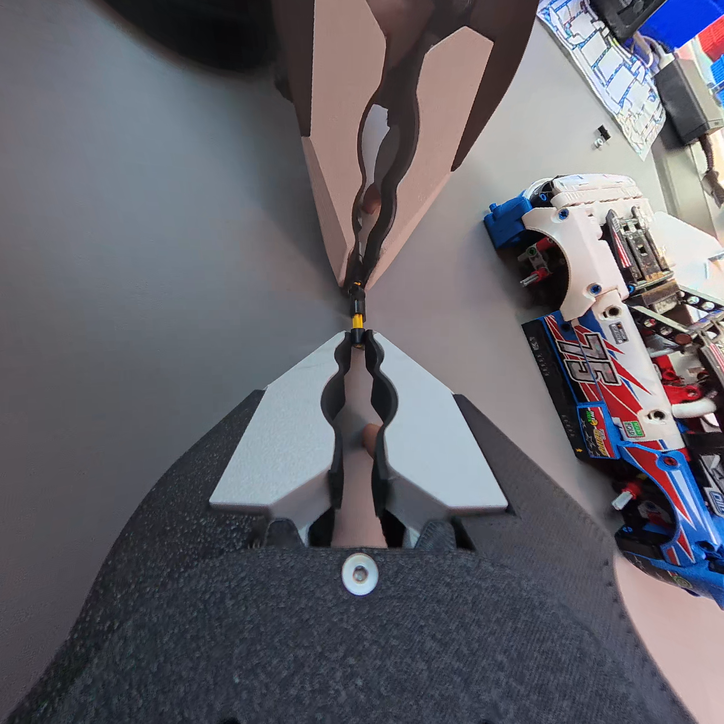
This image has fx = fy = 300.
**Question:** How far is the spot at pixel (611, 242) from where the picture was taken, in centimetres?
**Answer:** 18.8

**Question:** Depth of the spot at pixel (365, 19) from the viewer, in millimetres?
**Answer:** 99

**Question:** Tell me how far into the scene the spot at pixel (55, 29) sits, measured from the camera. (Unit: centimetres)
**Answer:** 13.2

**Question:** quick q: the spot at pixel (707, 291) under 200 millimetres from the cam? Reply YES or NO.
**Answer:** NO

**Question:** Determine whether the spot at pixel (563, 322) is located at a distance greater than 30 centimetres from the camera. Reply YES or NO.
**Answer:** NO

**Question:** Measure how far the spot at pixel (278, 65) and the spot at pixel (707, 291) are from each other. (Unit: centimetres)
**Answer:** 45.5

